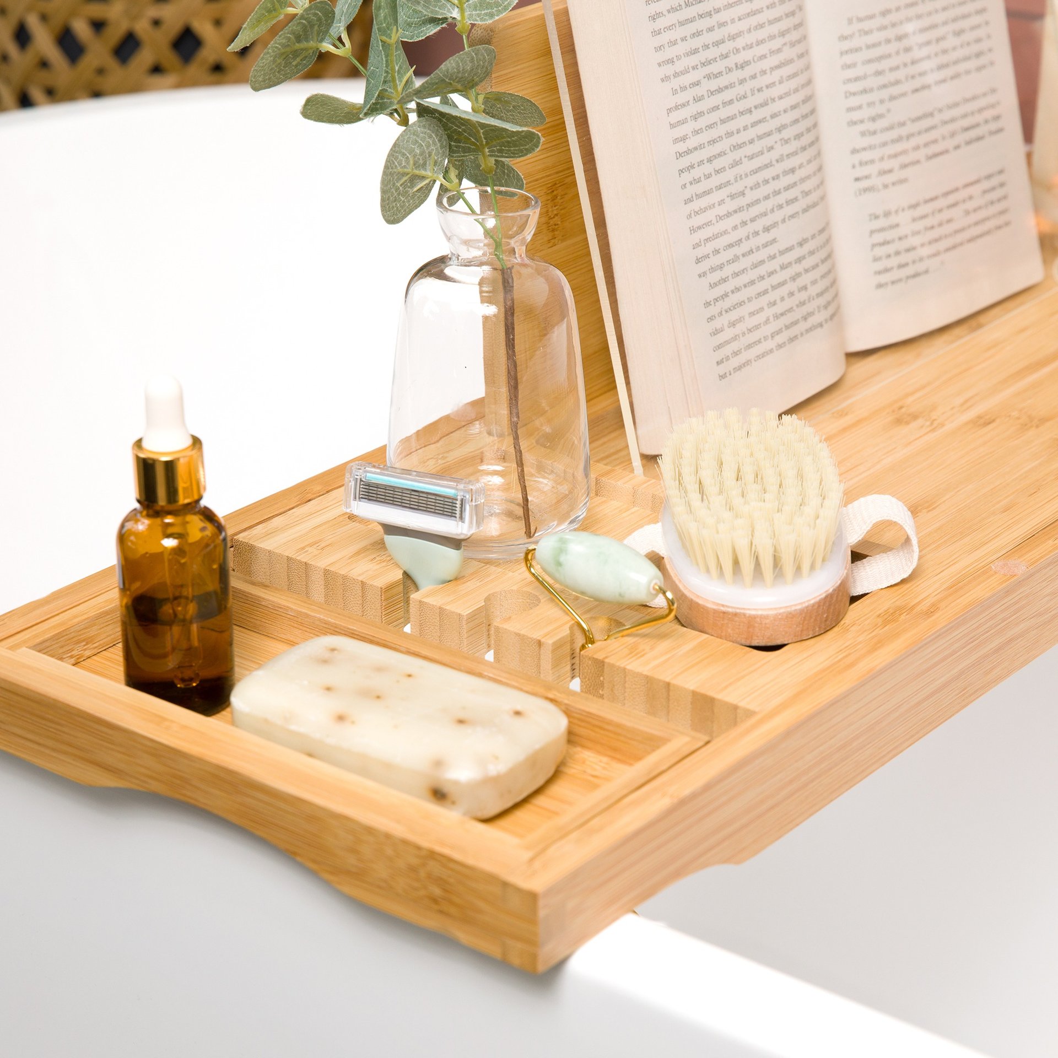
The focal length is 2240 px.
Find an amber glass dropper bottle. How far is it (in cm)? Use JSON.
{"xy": [174, 566], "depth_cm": 71.1}
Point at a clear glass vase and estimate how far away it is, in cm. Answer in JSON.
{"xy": [492, 376], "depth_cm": 85.1}
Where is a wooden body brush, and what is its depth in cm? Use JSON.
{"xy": [754, 528], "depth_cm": 73.2}
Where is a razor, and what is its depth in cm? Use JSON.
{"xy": [417, 516], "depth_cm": 77.9}
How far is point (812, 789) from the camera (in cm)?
72.1
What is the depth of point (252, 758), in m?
0.683
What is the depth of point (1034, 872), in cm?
91.1
